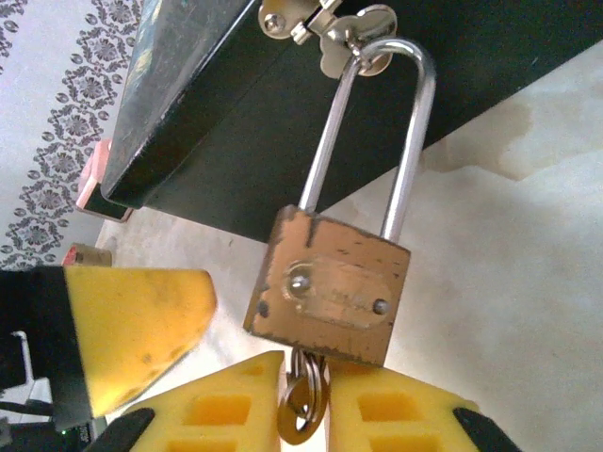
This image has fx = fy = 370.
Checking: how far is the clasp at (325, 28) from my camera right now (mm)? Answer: 93
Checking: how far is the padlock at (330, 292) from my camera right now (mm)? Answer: 72
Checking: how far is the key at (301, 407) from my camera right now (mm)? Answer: 77
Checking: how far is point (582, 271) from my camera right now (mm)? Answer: 95
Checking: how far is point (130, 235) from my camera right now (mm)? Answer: 418
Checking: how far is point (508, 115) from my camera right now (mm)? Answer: 121
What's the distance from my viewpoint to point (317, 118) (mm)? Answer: 127
